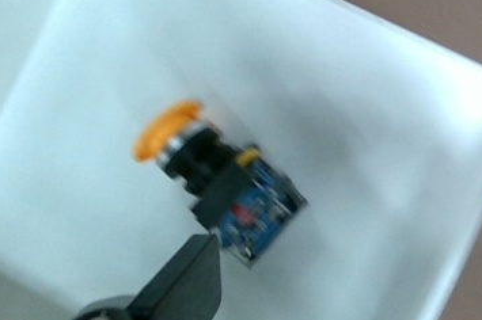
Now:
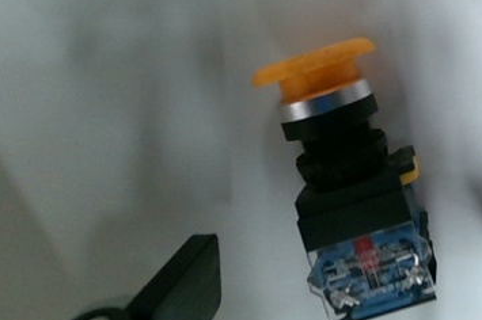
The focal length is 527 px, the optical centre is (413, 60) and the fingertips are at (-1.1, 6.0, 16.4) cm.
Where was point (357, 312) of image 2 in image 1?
[256, 250]
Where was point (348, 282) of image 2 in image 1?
[241, 236]
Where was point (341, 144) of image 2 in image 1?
[199, 162]
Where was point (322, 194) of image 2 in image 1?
[202, 196]
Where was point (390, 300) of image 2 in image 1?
[271, 233]
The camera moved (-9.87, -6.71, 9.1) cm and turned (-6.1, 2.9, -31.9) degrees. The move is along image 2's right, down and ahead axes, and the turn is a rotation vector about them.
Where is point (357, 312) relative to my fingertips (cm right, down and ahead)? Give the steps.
Match in image 1: (256, 250)
Lens distortion: small
Without the rotation = (256, 250) rotated by (6.1, -2.9, 31.9) degrees = (170, 78)
Shift in y = 78 - 312 = -234 px
Pixels from centre = 78 - 60 = 18 px
Depth = (focal length * move down - pixels from centre * move ahead) / shift = (527 * (-6.71) - 18 * 9.1) / (-234) = (-3536.17 - 163.8) / (-234) = -3699.97 / (-234) = 15.8 cm
Right of the camera = (x - centre x) * depth / focal length = (357 - 413) * 15.8 / 527 = -1.7 cm
Down from the camera = (y - centre y) * depth / focal length = (312 - 60) * 15.8 / 527 = 7.6 cm
From the fingertips = (right, down, depth) - fingertips = (-1.7, 7.6, 15.8) - (-1.1, 6.0, 16.4) = (-0.6, 1.6, -0.6) cm
Between the fingers? maybe
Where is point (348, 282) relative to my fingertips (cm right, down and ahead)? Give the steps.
Match in image 1: (241, 236)
Lens distortion: small
Without the rotation = (241, 236) rotated by (6.1, -2.9, 31.9) degrees = (163, 58)
Shift in y = 58 - 282 = -224 px
Pixels from centre = 58 - 60 = -2 px
Depth = (focal length * move down - pixels from centre * move ahead) / shift = (527 * (-6.71) - (-2) * 9.1) / (-224) = (-3536.17 - (-18.2)) / (-224) = -3517.97 / (-224) = 15.7 cm
Right of the camera = (x - centre x) * depth / focal length = (348 - 413) * 15.7 / 527 = -1.9 cm
Down from the camera = (y - centre y) * depth / focal length = (282 - 60) * 15.7 / 527 = 6.6 cm
From the fingertips = (right, down, depth) - fingertips = (-1.9, 6.6, 15.7) - (-1.1, 6.0, 16.4) = (-0.8, 0.6, -0.7) cm
Between the fingers? yes
